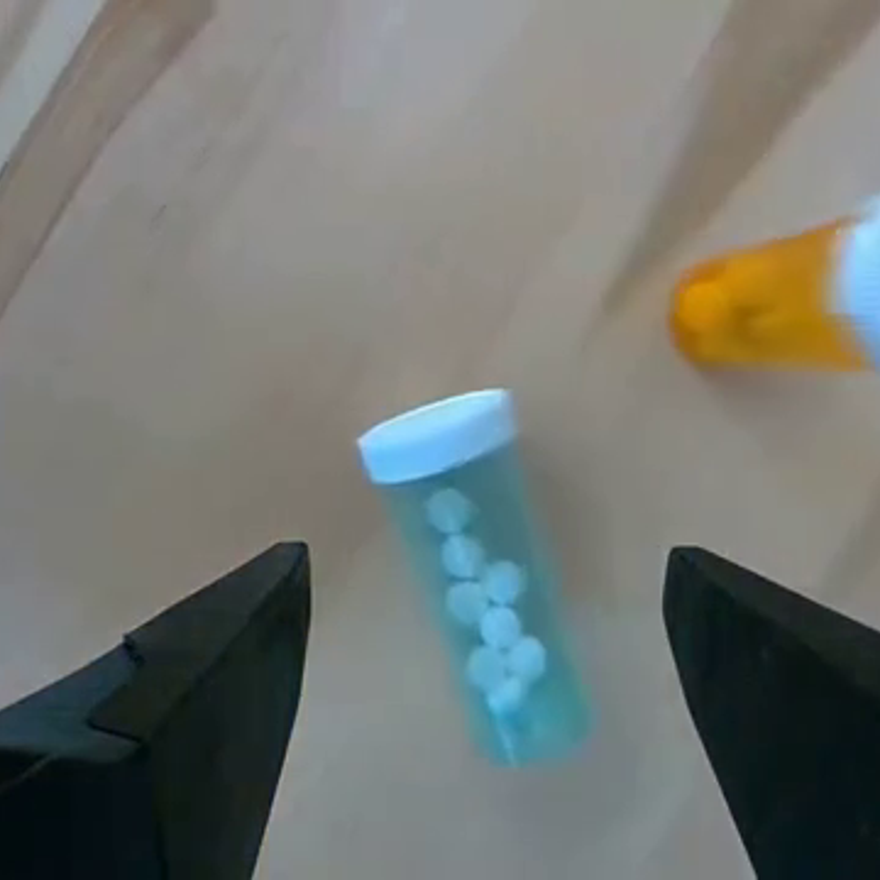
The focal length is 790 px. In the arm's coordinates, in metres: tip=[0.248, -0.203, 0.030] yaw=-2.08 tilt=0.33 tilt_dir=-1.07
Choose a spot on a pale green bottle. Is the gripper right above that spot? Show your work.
Pale green bottle: at (485, 587)
Where the gripper would land: (453, 539)
Error right in the image ≈ 0.005 m
Error up in the image ≈ -0.010 m
Image right, in the arm's axes = (cos(yaw), sin(yaw)) = (cos(-2.08), sin(-2.08)) = (-0.487, -0.873)
Image up, in the arm's axes = (-sin(yaw), cos(yaw)) = (0.873, -0.487)
Move = error right · image right + error up · image up = 0.005 · (-0.487, -0.873) + (-0.010) · (0.873, -0.487) = (-0.011, 0.001) m
New position = tip + move = (0.248, -0.203) + (-0.011, 0.001) = (0.237, -0.202) m
Distance to move = √((-0.011)² + 0.001²) = 0.011 m
Lined up (within 0.02 m)? 0.011 < 0.02, so yes
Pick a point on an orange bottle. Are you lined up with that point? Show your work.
Orange bottle: at (866, 279)
Where the gripper would land: (453, 539)
Error right in the image ≈ 0.041 m
Error up in the image ≈ 0.040 m
Image right, in the arm's axes = (cos(yaw), sin(yaw)) = (cos(-2.08), sin(-2.08)) = (-0.487, -0.873)
Image up, in the arm's axes = (-sin(yaw), cos(yaw)) = (0.873, -0.487)
Move = error right · image right + error up · image up = 0.041 · (-0.487, -0.873) + 0.040 · (0.873, -0.487) = (0.015, -0.055) m
New position = tip + move = (0.248, -0.203) + (0.015, -0.055) = (0.263, -0.258) m
Distance to move = √(0.015² + (-0.055)²) = 0.057 m
Lined up (within 0.02 m)? 0.057 ≥ 0.02, so no
